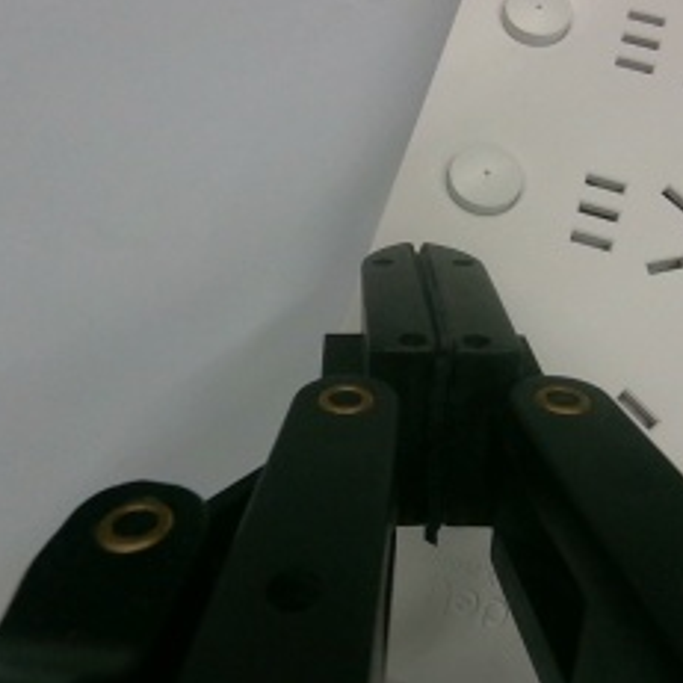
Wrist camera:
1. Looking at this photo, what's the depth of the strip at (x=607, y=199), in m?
About 0.124 m.
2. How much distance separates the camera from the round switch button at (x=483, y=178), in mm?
Somewhere near 125 mm.
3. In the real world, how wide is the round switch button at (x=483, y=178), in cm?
Maybe 1.5 cm.
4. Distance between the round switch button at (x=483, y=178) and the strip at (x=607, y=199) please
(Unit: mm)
Looks like 24 mm.
